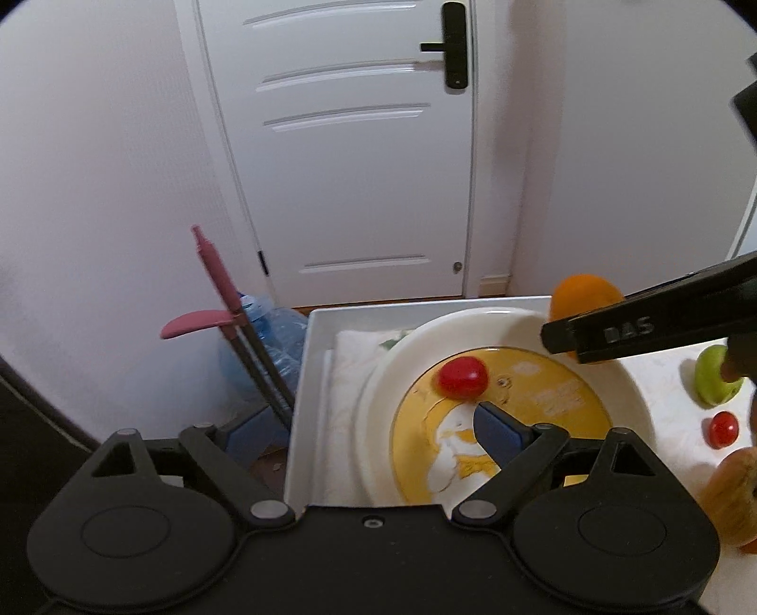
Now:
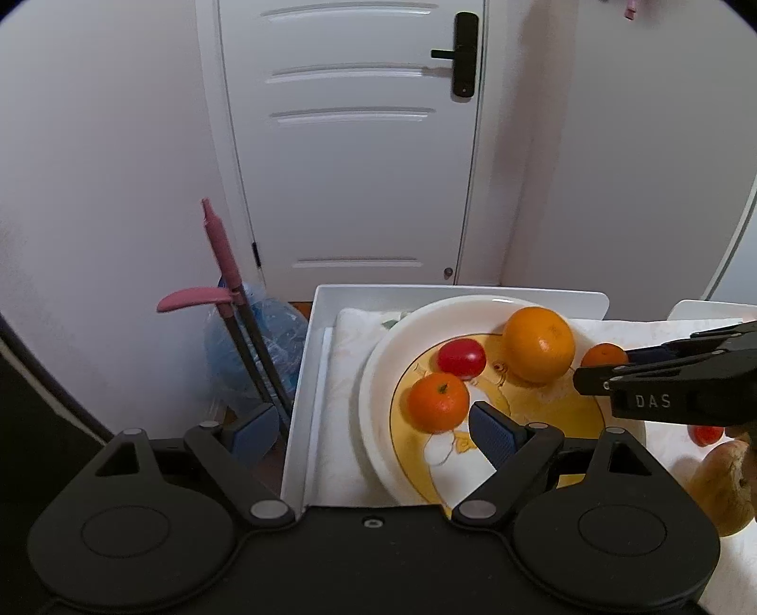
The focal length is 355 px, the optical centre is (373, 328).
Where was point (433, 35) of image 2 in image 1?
[420, 28]
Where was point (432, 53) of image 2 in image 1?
[421, 47]
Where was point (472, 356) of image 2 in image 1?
[474, 375]
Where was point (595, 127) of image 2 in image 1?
[594, 111]
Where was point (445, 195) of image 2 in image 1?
[448, 190]
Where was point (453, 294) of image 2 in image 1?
[451, 310]
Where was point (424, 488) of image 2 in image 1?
hidden
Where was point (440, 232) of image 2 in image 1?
[446, 227]
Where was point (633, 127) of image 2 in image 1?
[632, 109]
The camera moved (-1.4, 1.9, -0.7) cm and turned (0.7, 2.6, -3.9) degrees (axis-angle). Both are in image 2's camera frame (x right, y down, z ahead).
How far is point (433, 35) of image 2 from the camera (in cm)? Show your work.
Match in image 1: (420, 28)
Lens distortion: too large to triangulate
Depth by eye ≈ 72.2 cm
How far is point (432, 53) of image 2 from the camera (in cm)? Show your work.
Match in image 1: (421, 47)
Lens distortion: too large to triangulate
Depth by eye ≈ 73.7 cm
